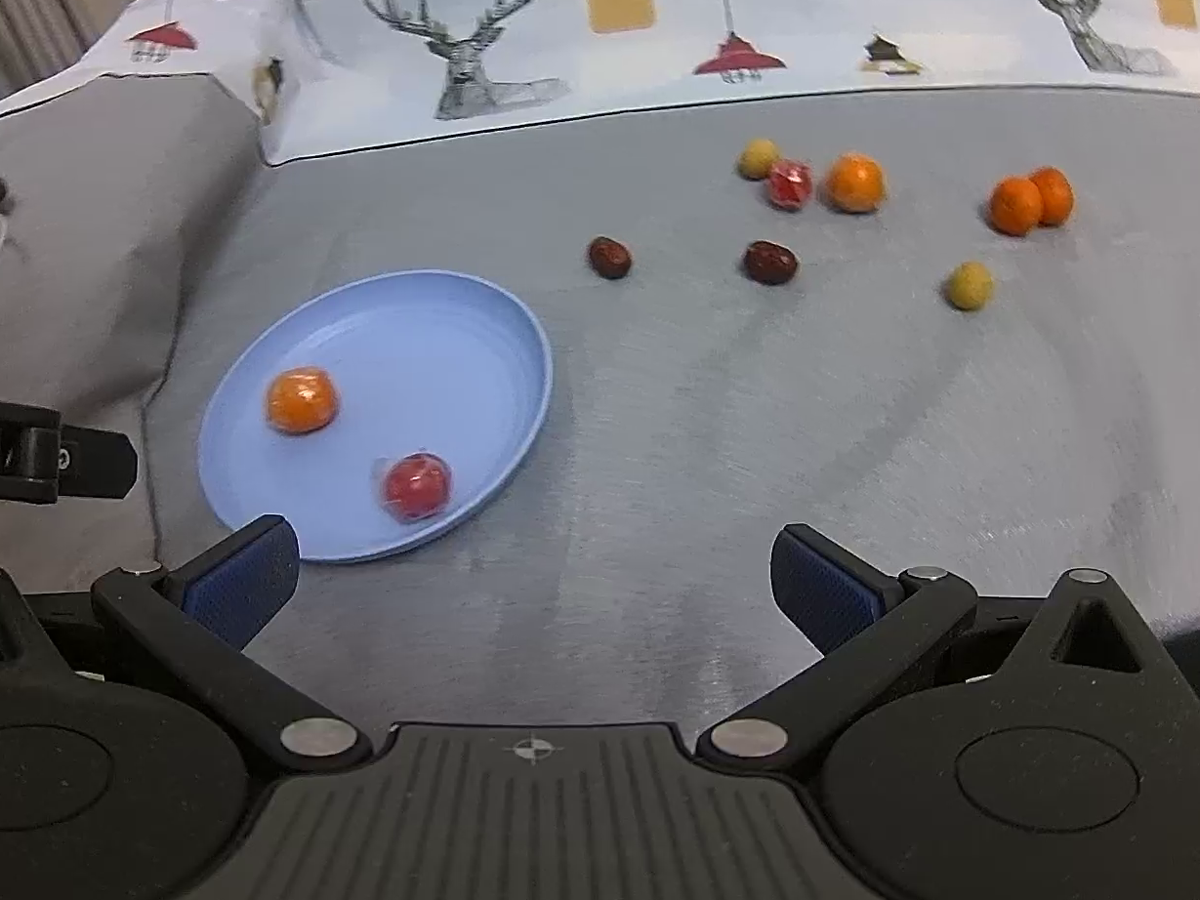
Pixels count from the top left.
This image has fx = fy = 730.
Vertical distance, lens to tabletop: 28.1cm.
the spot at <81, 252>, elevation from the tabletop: 11.3cm.
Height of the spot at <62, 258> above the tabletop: 11.8cm.
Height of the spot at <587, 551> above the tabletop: 0.0cm.
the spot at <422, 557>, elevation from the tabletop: 0.0cm.
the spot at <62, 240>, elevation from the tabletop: 12.4cm.
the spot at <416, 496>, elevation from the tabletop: 2.0cm.
